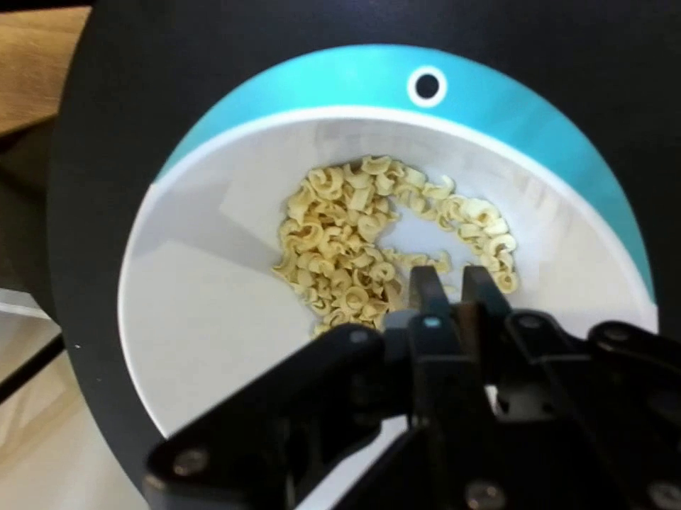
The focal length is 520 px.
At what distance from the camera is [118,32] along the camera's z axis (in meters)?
0.395

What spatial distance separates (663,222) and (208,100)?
0.342m

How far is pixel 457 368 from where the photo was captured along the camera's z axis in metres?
0.101

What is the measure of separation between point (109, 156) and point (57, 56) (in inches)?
40.42

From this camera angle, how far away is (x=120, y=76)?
40.9 cm

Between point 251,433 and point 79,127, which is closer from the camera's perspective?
point 251,433

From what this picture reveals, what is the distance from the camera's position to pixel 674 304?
1.247 ft

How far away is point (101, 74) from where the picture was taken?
0.412 m

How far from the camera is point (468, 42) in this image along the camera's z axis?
0.335 metres

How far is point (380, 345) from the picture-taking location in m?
0.120

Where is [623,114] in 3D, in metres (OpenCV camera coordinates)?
(0.184, -0.092, 0.332)

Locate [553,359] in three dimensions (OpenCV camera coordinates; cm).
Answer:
(4.3, 2.1, 10.4)

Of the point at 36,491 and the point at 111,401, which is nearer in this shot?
the point at 111,401

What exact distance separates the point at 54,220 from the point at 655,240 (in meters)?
0.500

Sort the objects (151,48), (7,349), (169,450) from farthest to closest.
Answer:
1. (7,349)
2. (151,48)
3. (169,450)

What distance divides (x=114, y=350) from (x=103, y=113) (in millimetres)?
241

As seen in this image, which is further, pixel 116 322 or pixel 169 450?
pixel 116 322

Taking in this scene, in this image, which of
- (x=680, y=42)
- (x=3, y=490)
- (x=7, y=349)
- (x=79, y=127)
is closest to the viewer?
(x=680, y=42)

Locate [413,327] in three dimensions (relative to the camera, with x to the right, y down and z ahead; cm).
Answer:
(1.8, 1.8, 12.7)

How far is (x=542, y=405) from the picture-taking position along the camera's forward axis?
0.335ft

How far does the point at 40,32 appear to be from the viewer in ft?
4.078

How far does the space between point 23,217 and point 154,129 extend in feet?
1.790

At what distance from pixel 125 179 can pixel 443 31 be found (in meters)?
0.284
